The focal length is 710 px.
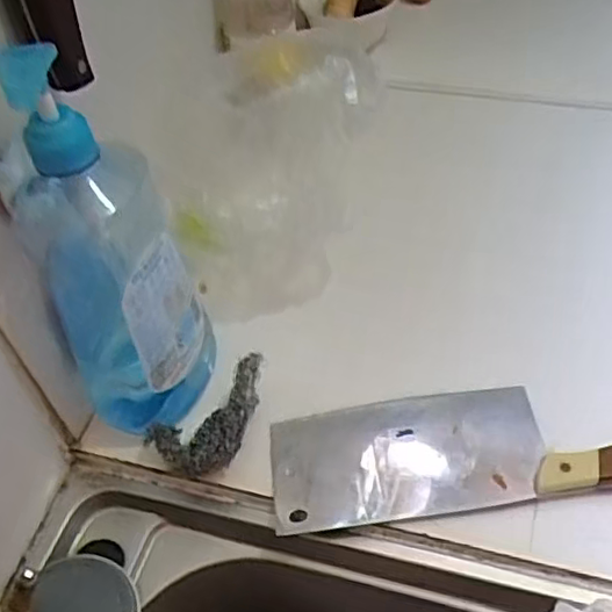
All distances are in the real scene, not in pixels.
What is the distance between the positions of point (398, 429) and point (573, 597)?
0.514 ft

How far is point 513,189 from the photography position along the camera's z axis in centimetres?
73.7

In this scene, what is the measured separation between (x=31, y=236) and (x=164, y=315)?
9.9 cm

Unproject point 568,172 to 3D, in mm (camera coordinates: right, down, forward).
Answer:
(274, -139, 748)

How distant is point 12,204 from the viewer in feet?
1.363

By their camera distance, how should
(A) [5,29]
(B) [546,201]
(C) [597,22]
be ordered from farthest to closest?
1. (C) [597,22]
2. (B) [546,201]
3. (A) [5,29]

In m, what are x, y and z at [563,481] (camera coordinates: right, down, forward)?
(0.172, 0.117, 0.469)

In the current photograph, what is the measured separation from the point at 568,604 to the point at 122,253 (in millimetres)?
356

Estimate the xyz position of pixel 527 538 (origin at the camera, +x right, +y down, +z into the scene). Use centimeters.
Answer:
(14.5, 15.2, 45.7)

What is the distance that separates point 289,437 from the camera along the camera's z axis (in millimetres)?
519

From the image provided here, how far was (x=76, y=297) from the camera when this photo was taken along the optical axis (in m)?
0.454

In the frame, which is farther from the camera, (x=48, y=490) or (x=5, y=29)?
(x=48, y=490)

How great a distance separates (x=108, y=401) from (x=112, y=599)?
13.3cm

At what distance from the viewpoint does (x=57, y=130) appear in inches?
15.04

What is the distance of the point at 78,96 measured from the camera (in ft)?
1.435

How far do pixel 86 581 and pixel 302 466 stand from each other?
16.4 centimetres

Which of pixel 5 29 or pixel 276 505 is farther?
pixel 276 505

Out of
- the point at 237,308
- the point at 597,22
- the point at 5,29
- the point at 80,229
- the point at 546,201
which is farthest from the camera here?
the point at 597,22

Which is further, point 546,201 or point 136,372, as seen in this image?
point 546,201

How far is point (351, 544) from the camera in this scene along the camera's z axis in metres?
0.479

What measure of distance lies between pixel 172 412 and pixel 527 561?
287 millimetres

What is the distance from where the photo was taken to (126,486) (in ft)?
1.734

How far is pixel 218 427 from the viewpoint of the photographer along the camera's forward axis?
0.502m
